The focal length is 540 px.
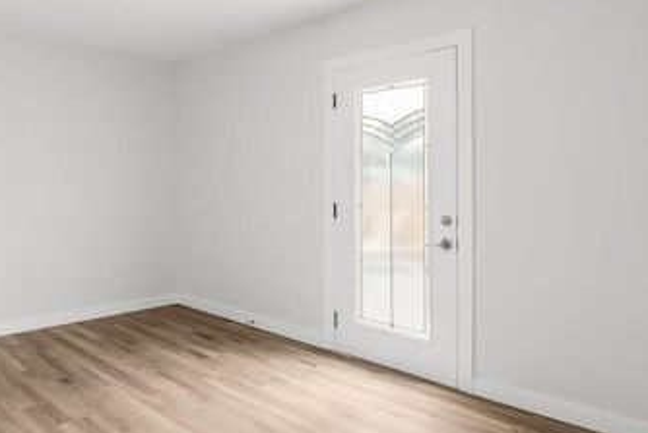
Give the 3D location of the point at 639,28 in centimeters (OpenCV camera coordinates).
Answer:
(154, -95, 293)

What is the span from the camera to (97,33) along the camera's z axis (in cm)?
440

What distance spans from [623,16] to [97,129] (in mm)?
4235

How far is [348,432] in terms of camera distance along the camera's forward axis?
3.00 m

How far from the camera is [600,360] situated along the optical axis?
10.3 ft

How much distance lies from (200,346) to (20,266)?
180 cm

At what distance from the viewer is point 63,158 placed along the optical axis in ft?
15.5

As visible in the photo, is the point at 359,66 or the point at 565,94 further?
the point at 359,66

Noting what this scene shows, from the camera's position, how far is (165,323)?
4.93 m

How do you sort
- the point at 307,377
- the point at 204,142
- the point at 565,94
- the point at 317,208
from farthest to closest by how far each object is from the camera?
the point at 204,142 > the point at 317,208 > the point at 307,377 > the point at 565,94

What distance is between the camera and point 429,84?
3.66 m

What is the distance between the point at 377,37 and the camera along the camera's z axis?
12.8 ft

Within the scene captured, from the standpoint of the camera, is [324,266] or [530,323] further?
[324,266]

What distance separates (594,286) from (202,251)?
352 cm

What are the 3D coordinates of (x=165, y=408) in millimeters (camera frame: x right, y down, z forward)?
(-939, 1115, 3126)

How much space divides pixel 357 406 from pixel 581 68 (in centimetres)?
225

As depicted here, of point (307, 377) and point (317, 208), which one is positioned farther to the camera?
point (317, 208)

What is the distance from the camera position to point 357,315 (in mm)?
4199

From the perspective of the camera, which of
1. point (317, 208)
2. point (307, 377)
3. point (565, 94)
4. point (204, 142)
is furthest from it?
point (204, 142)

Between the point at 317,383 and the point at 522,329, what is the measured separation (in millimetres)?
1291

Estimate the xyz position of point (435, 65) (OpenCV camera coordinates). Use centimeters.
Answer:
(69, -99, 361)

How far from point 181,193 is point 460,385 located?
11.1 feet

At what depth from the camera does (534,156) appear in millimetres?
3303
